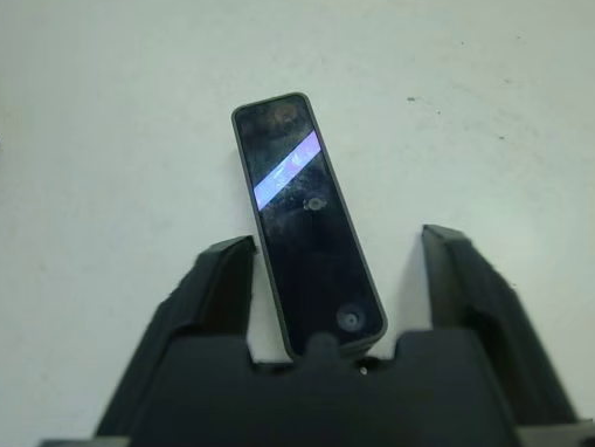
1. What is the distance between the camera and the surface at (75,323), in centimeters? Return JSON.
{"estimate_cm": 11.9}
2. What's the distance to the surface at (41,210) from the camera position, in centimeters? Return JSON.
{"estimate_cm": 14.1}
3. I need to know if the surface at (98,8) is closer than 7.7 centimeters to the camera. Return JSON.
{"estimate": false}
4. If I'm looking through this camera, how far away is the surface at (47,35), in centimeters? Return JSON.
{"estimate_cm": 18.8}
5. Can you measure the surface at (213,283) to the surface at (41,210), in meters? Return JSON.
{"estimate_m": 0.096}
